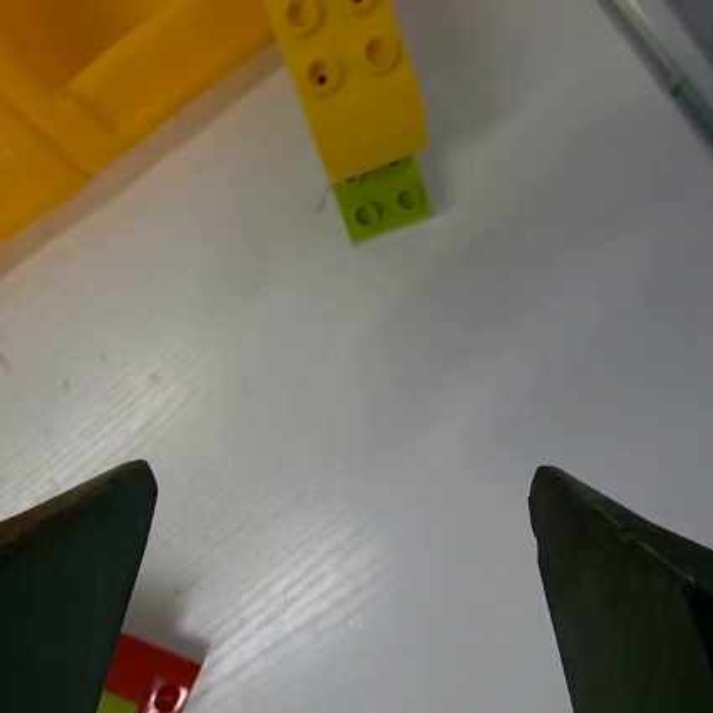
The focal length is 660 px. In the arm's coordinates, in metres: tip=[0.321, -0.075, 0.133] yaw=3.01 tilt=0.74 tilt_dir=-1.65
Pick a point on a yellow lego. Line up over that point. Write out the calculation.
Yellow lego: at (343, 46)
Spot straight below the gripper: (368, 405)
Error right in the image ~ -0.002 m
Error up in the image ~ 0.107 m
Image right, in the arm's axes = (cos(yaw), sin(yaw)) = (cos(3.01), sin(3.01)) = (-0.991, 0.131)
Image up, in the arm's axes = (-sin(yaw), cos(yaw)) = (-0.131, -0.991)
Move = error right * image right + error up * image up = -0.002 * (-0.991, 0.131) + 0.107 * (-0.131, -0.991) = (-0.012, -0.106) m
New position = tip + move = (0.321, -0.075) + (-0.012, -0.106) = (0.309, -0.181) m
Distance to move = sqrt((-0.012)**2 + (-0.106)**2) = 0.107 m
Lined up before the move (within 0.02 m)? 0.107 >= 0.02, so no
